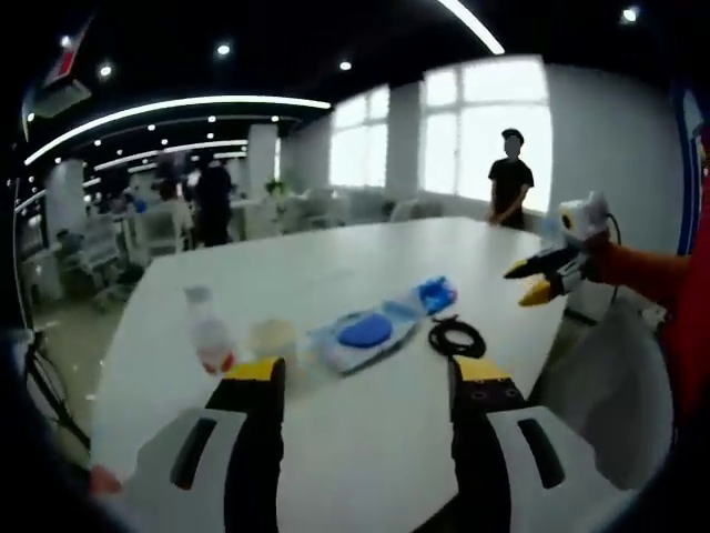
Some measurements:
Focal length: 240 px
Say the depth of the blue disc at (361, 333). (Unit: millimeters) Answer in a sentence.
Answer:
The blue disc at (361, 333) appears at a camera distance of 415 millimeters.
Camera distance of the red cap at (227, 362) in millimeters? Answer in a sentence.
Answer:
The distance from the camera to the red cap at (227, 362) is 229 millimeters.
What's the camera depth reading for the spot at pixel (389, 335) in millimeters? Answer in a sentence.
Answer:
The spot at pixel (389, 335) lies at roughly 411 millimeters from the camera.
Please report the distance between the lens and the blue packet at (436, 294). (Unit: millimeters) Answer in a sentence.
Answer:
Measured from the camera, the blue packet at (436, 294) is 557 millimeters away.
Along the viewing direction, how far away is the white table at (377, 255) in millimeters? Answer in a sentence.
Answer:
The white table at (377, 255) sits 881 millimeters from the camera.
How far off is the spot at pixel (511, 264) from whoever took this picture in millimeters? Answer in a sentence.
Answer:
From where the picture was taken, the spot at pixel (511, 264) is about 823 millimeters away.
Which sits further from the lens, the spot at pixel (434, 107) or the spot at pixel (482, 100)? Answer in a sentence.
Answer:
Of the spot at pixel (482, 100) and the spot at pixel (434, 107), the one farther from the camera is the spot at pixel (434, 107).
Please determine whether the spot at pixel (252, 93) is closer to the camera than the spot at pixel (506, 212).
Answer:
No
